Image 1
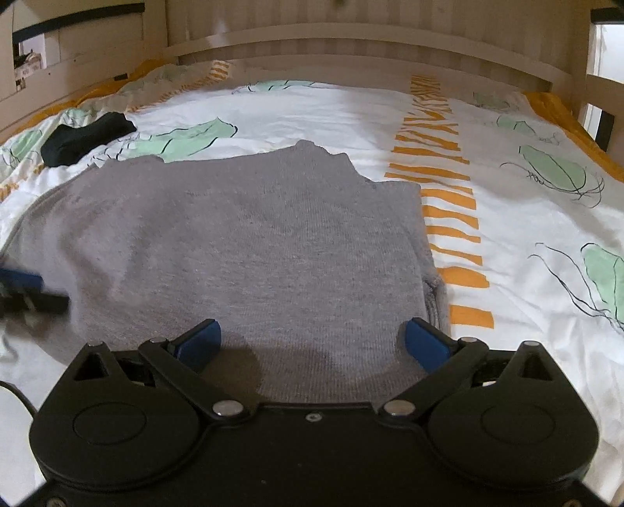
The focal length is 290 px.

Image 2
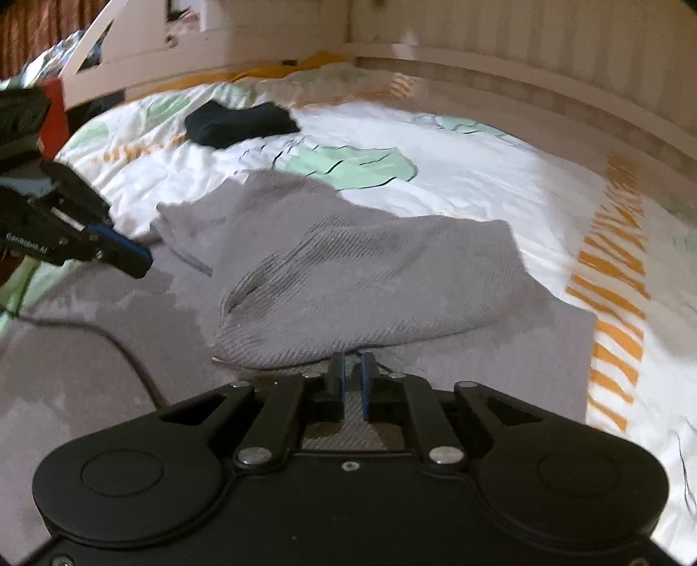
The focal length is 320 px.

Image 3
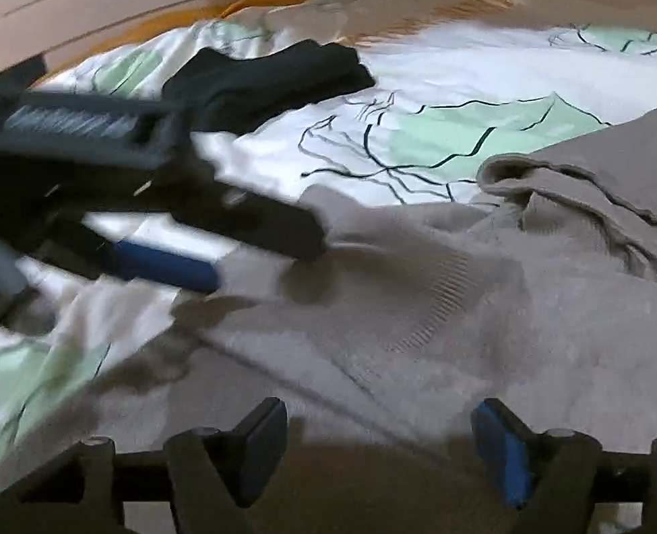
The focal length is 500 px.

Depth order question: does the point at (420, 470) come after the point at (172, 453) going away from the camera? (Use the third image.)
Yes

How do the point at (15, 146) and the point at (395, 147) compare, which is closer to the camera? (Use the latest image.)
The point at (15, 146), it seems.

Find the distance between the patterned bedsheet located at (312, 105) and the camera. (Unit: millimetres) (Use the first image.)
Roughly 541 millimetres.

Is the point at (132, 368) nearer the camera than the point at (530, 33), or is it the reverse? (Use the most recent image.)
Going with the point at (132, 368).

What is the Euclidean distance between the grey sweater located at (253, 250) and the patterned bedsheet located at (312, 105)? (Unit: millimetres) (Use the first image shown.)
My estimate is 469 millimetres.

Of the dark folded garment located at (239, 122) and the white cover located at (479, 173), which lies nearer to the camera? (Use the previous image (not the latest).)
The white cover is closest.

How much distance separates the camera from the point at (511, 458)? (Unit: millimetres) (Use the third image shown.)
Looks like 98 millimetres.

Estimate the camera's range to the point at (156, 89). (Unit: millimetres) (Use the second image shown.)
About 788 millimetres from the camera.

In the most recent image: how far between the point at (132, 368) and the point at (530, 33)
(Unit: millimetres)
Straight line: 802 millimetres.

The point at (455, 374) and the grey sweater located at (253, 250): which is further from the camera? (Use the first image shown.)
The grey sweater located at (253, 250) is further away.

